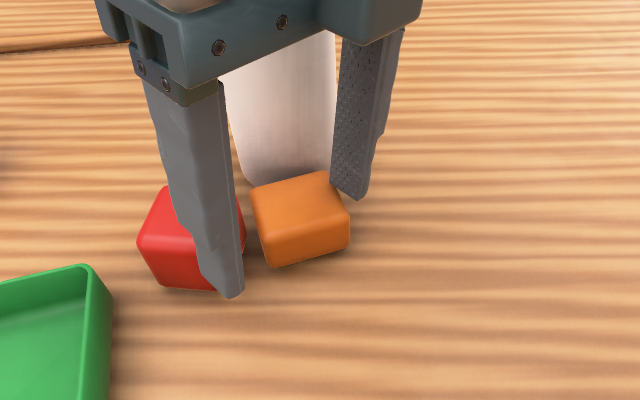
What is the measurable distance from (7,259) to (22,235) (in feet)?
0.067

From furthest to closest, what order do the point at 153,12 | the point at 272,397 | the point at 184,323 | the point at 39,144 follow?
1. the point at 39,144
2. the point at 184,323
3. the point at 272,397
4. the point at 153,12

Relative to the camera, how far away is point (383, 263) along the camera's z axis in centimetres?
29.4

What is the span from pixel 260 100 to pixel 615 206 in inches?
9.74

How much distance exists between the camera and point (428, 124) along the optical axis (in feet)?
1.255

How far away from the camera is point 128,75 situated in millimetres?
458

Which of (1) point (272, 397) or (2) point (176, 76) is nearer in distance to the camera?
(2) point (176, 76)

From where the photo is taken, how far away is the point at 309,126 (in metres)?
0.294

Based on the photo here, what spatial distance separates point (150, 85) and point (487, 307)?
0.713 ft

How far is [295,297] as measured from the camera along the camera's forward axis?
28.1 cm

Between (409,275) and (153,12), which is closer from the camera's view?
(153,12)

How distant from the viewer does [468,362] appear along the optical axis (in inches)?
9.78

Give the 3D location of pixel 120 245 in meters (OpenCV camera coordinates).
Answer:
(-0.136, 0.031, 0.315)

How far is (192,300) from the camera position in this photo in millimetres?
283

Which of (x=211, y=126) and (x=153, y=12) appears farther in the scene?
(x=211, y=126)

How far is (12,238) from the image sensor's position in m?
0.325

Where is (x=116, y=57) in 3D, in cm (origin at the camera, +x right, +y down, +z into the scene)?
(-21.2, -14.8, 48.2)

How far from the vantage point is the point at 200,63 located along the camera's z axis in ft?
0.411

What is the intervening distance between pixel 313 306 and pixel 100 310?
0.392ft

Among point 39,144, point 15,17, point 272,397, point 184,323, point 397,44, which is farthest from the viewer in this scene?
point 15,17

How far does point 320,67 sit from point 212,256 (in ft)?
0.424

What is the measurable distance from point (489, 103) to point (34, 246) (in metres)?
0.369

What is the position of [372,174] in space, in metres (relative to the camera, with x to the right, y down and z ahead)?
(0.039, -0.019, 0.347)
